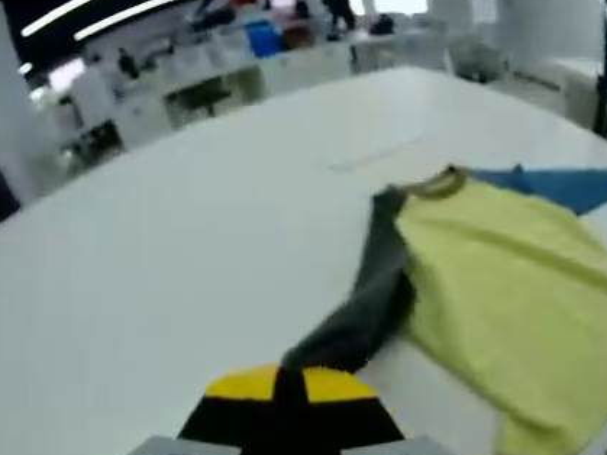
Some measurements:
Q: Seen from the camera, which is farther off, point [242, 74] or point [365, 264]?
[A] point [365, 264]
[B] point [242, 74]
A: B
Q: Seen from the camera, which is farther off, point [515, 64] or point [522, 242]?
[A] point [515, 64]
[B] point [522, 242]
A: A
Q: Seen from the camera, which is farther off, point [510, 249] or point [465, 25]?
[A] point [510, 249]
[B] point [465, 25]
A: B
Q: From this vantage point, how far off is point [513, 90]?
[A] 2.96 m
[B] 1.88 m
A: A
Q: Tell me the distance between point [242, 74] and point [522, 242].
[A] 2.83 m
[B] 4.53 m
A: A
